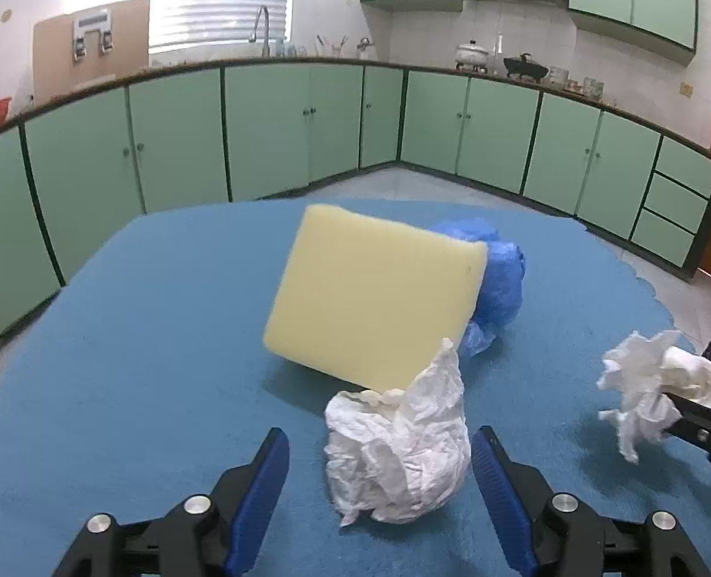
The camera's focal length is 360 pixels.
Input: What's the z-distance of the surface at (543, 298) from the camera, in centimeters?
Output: 25.3 centimeters
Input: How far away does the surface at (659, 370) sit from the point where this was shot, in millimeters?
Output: 118 millimeters
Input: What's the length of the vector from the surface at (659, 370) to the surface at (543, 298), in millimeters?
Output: 139 millimeters
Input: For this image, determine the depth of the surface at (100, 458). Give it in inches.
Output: 5.2 inches
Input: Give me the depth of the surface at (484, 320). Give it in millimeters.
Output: 192 millimeters
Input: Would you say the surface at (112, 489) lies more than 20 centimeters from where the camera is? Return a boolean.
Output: False
